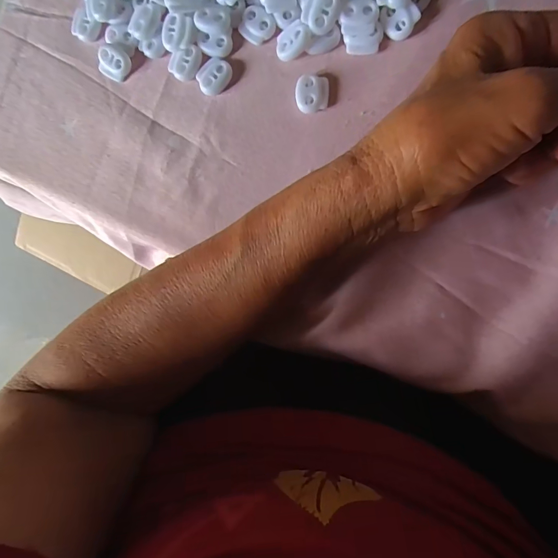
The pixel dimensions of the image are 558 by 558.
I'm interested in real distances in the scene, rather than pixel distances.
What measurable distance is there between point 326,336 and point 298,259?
6.7 centimetres

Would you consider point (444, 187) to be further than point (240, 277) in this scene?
No

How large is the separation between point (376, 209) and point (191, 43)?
0.536 feet

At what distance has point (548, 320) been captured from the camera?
209mm

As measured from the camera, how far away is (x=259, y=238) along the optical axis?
18.6 cm

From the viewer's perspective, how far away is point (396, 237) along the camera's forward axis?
224 millimetres

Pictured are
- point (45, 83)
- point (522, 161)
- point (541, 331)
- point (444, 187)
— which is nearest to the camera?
point (444, 187)

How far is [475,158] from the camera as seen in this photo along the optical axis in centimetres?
15.2

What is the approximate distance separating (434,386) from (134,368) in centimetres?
16.6

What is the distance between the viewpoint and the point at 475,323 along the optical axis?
222 millimetres

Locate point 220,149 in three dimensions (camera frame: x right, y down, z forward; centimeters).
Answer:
(-3.6, -8.0, 24.5)

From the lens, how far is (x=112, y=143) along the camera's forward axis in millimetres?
256

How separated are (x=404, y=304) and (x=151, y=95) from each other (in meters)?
0.203

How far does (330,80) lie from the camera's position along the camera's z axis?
234 mm

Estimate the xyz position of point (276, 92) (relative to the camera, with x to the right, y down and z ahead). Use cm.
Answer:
(-0.2, -11.3, 24.0)

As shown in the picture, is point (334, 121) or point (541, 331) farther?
point (334, 121)

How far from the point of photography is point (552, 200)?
0.709 ft

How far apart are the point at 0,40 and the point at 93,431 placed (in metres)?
0.265

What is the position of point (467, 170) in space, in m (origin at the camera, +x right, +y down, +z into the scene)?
(0.074, -0.042, 0.155)

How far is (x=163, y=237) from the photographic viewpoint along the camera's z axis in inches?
9.98

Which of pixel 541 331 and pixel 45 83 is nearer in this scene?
pixel 541 331

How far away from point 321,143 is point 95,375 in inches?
7.06

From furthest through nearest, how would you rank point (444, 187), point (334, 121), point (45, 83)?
point (45, 83) > point (334, 121) > point (444, 187)
